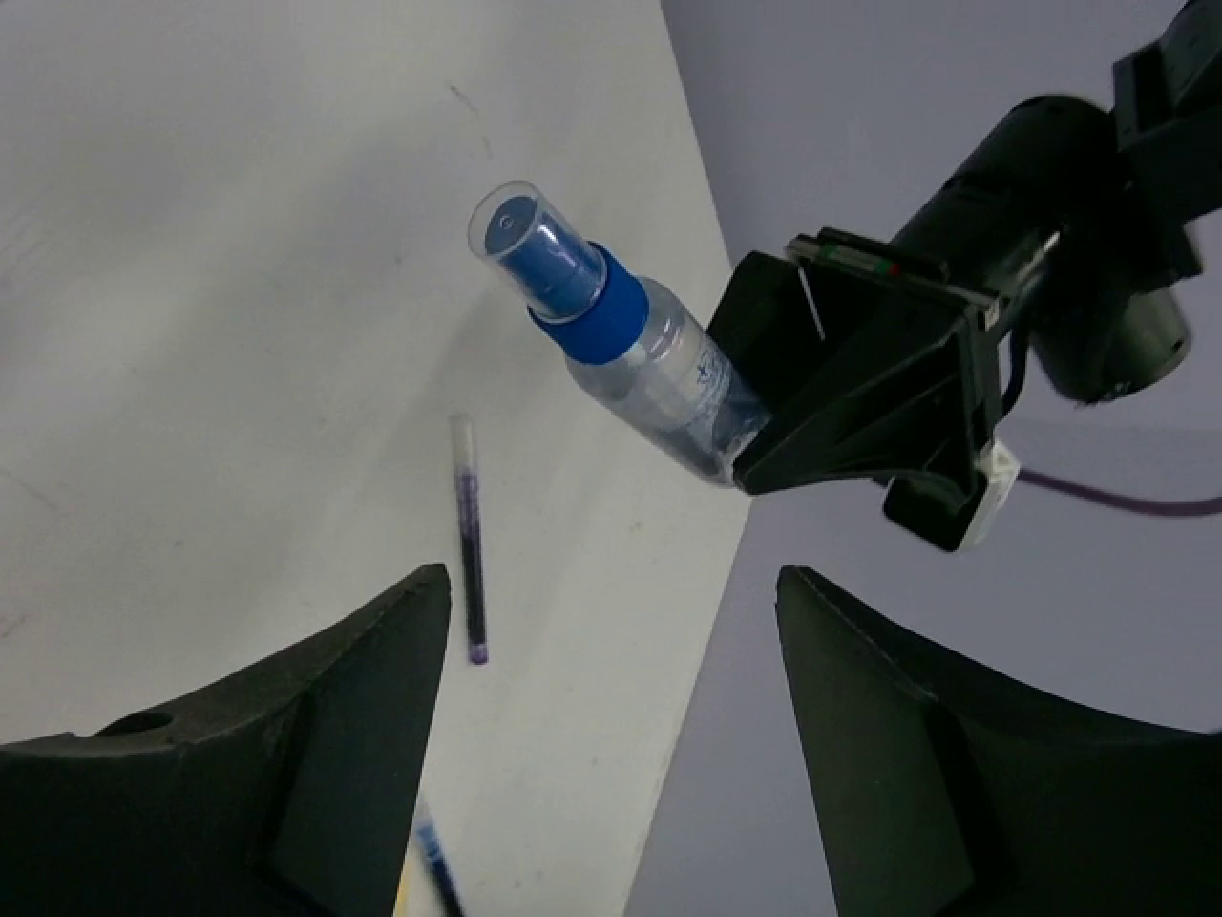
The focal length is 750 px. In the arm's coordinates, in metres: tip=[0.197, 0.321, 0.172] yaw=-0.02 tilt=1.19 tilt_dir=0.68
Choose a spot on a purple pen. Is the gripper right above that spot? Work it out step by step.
Purple pen: at (461, 425)
Spot straight below the gripper: (79, 487)
Gap right in the picture ≈ 0.186 m
Gap up in the picture ≈ -0.006 m, ignoring height (the point only appears above the landing spot because of the viewpoint)
Picture right, in the arm's axes = (cos(yaw), sin(yaw)) = (cos(-0.02), sin(-0.02)) = (1.000, -0.020)
Picture up, in the arm's axes = (-sin(yaw), cos(yaw)) = (0.020, 1.000)
Move = gap right × picture right + gap up × picture up = 0.186 × (1.000, -0.020) + (-0.006) × (0.020, 1.000) = (0.186, -0.010) m
Goal = tip + move = (0.197, 0.321) + (0.186, -0.010) = (0.383, 0.311) m
Distance to move = √(0.186² + (-0.010)²) = 0.186 m
Lined up (within 0.02 m)? 0.186 ≥ 0.02, so no
